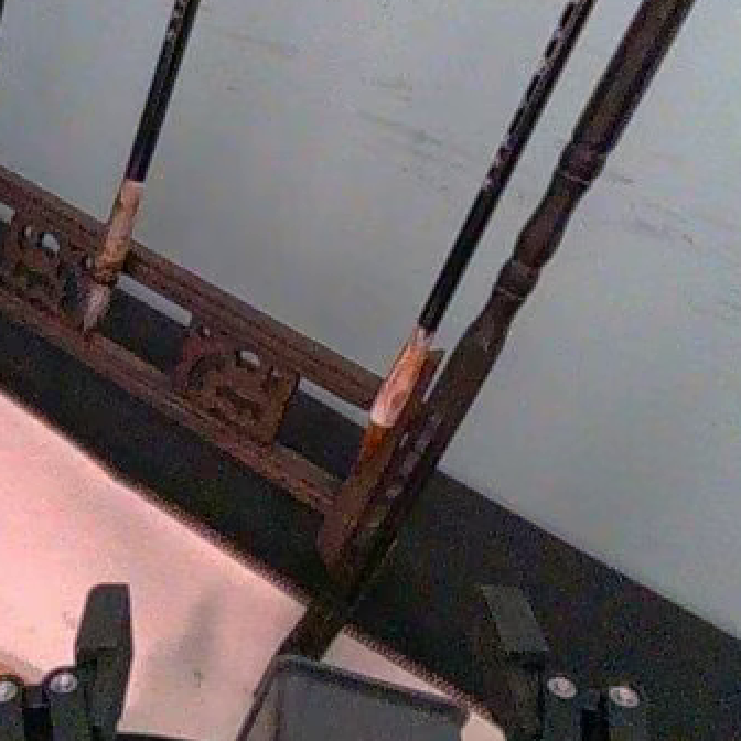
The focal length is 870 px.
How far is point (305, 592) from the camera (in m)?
0.361
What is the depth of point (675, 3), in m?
0.236
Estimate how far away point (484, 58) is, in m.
0.421
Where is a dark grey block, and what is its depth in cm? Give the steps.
Position in the image: (360, 713)
Edges: (257, 701), (462, 730)
Apparent size = √((462 - 257)² + (730 - 701)²) = 207 px
Actual size ≈ 6.2 cm
Distance from the camera = focal length · actual size / apparent size = 870 · 6.2 / 207 = 26.1 cm
